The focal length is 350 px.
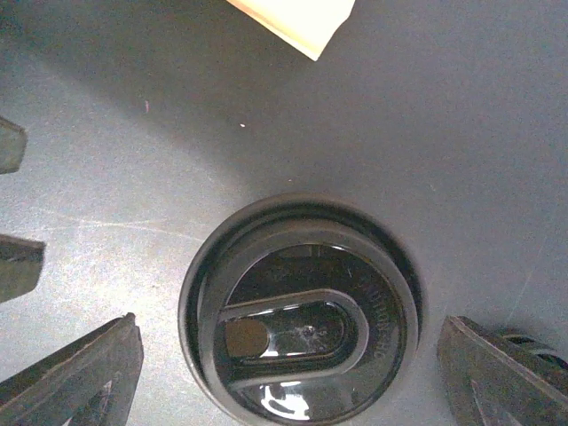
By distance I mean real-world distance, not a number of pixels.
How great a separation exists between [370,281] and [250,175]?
0.135 m

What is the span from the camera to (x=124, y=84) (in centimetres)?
21.6

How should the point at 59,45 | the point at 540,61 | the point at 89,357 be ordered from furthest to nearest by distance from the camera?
1. the point at 540,61
2. the point at 59,45
3. the point at 89,357

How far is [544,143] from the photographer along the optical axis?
9.87 inches

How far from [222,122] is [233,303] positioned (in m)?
0.147

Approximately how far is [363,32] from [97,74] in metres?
0.173

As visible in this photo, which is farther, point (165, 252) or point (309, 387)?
point (165, 252)

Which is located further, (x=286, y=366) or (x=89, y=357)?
(x=286, y=366)

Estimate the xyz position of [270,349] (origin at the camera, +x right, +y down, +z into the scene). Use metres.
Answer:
(-0.003, 0.045, 0.114)

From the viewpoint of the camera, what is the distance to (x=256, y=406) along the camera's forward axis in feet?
0.373

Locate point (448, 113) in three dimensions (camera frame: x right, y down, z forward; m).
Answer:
(0.117, -0.070, 0.241)

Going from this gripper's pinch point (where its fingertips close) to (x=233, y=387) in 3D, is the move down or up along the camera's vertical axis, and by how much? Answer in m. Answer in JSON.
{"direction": "down", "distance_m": 0.022}

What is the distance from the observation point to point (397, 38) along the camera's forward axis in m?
0.232

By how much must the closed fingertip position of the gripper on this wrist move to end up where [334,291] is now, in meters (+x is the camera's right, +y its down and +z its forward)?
(0.014, -0.009, 0.015)

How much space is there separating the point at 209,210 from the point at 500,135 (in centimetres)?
21.2

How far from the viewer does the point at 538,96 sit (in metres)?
0.247

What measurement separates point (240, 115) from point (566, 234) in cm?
25.7

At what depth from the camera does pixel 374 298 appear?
11.4 centimetres

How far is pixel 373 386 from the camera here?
0.391 feet

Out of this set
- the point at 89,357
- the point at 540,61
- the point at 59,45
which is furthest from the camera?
the point at 540,61

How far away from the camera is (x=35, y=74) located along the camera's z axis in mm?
210

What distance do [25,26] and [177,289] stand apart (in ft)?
0.610

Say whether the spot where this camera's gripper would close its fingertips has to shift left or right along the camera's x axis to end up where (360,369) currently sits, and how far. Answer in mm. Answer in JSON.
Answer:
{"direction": "right", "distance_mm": 25}

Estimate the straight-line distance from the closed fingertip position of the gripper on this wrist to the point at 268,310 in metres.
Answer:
0.016

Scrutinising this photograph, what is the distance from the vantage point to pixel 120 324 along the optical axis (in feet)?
0.282

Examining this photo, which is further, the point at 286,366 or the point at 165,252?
the point at 165,252

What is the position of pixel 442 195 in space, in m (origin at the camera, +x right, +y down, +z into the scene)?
(0.115, -0.013, 0.246)
